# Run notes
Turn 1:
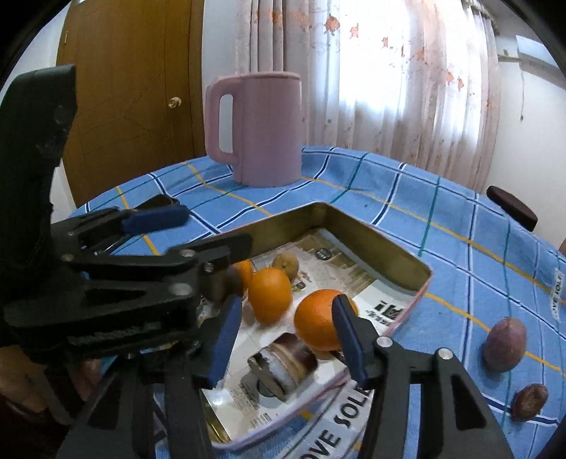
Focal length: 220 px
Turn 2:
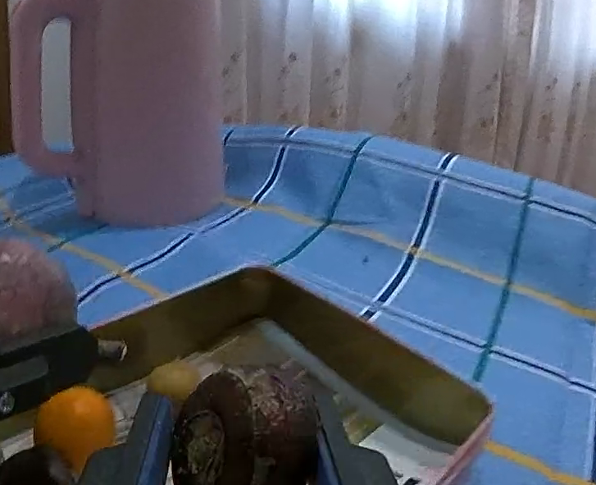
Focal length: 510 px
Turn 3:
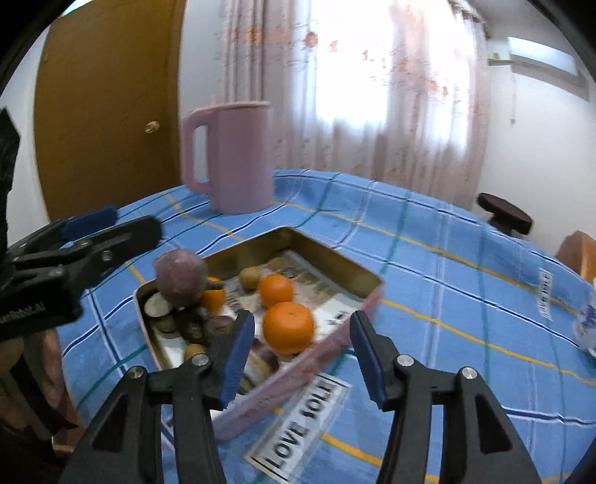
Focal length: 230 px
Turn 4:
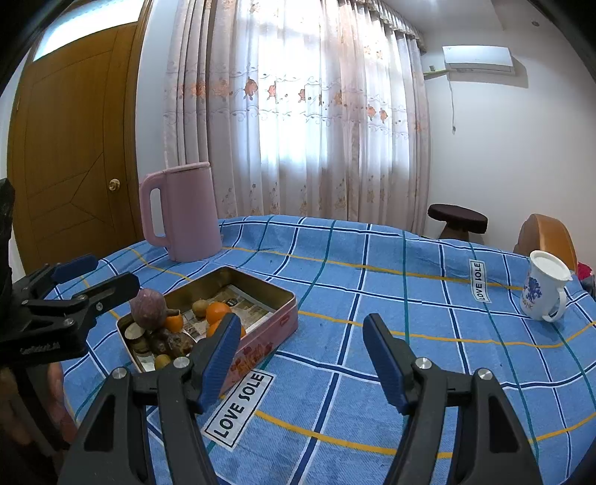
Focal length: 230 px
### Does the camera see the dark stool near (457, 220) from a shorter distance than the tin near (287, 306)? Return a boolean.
False

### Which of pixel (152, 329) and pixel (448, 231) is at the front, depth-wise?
Pixel (152, 329).

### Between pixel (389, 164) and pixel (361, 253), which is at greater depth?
Pixel (389, 164).

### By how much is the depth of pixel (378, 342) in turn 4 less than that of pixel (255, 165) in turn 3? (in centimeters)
30.3 centimetres.

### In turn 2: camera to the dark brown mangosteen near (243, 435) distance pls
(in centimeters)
9.4 centimetres.

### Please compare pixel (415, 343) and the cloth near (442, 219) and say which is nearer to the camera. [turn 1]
Pixel (415, 343).

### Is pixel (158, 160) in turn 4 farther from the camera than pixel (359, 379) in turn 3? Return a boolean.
True

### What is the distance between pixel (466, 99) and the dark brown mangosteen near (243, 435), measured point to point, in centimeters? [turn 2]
139.6 centimetres.

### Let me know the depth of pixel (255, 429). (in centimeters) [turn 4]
15.6 centimetres.

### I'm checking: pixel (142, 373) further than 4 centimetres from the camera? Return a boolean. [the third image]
True

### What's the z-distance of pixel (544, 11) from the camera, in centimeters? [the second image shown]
132.5 centimetres.

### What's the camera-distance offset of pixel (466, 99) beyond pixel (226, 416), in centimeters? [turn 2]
122.7 centimetres.

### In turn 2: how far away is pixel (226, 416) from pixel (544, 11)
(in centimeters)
165.3 centimetres.

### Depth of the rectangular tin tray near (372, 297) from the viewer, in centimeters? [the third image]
18.5 centimetres.

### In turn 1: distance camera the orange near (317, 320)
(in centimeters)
13.3 centimetres.

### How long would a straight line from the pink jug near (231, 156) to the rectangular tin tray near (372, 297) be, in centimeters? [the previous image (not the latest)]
34.0 centimetres.

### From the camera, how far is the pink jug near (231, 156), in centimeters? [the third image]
37.2 centimetres.

